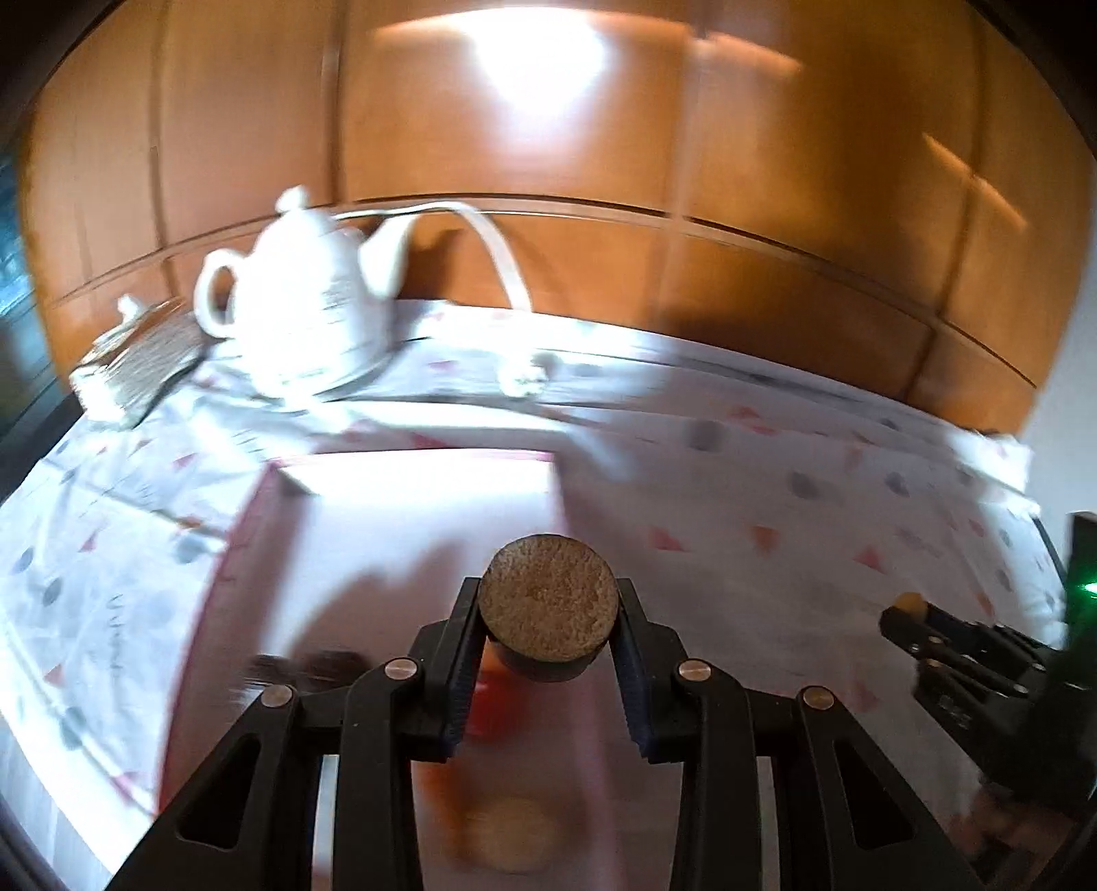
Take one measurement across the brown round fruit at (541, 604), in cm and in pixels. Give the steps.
Physical span ≈ 3.4 cm
Edges: (480, 580), (611, 632)
Apparent span = √((611 − 480)² + (632 − 580)²) = 141 px
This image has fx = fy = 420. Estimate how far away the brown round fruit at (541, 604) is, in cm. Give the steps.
Distance from the camera = focal length × physical span ÷ apparent span = 420 × 3.4 ÷ 141 = 10.1 cm
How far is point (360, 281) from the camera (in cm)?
30.9
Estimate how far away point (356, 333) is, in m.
0.329
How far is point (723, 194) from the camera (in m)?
0.329
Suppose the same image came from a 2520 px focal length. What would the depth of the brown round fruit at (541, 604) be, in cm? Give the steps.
Distance from the camera = focal length × physical span ÷ apparent span = 2520 × 3.4 ÷ 141 = 60.8 cm
